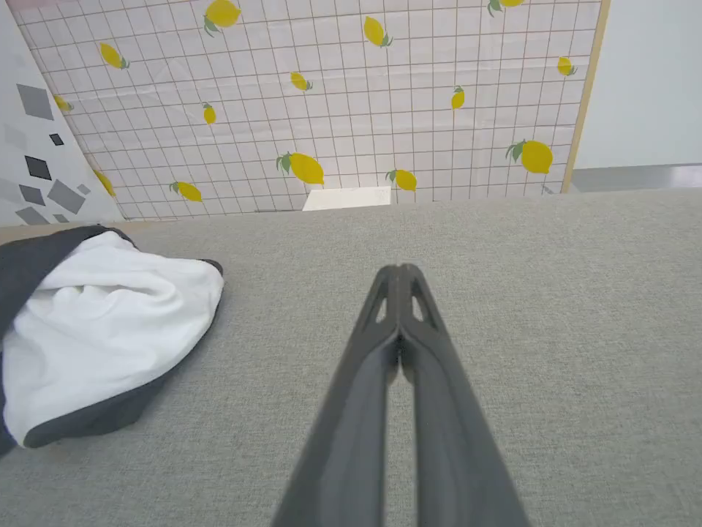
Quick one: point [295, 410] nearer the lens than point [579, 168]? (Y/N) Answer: Y
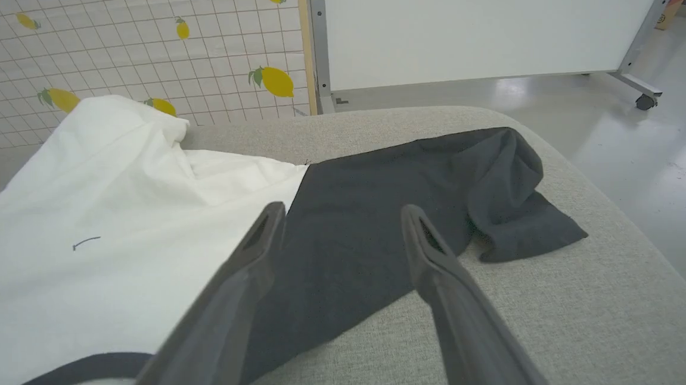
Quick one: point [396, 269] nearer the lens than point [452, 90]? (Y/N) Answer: Y
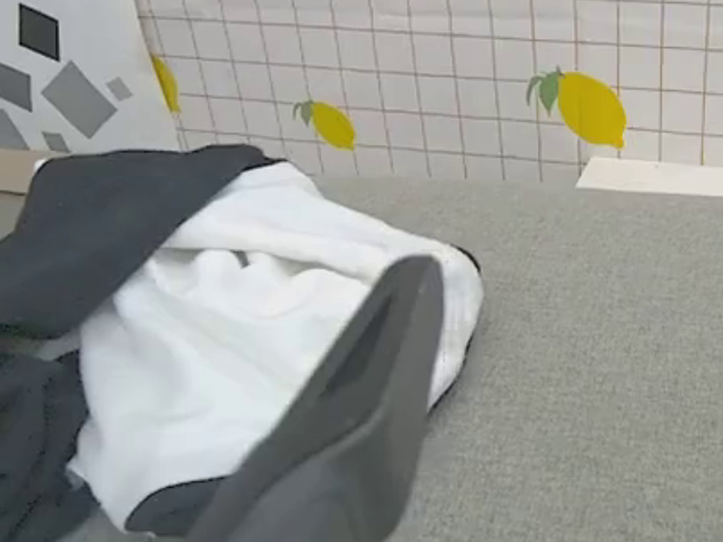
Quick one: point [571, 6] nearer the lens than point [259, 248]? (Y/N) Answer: N
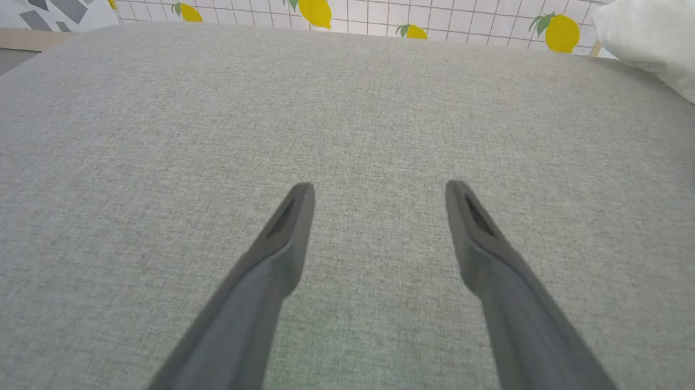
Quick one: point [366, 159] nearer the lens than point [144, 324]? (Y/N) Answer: N
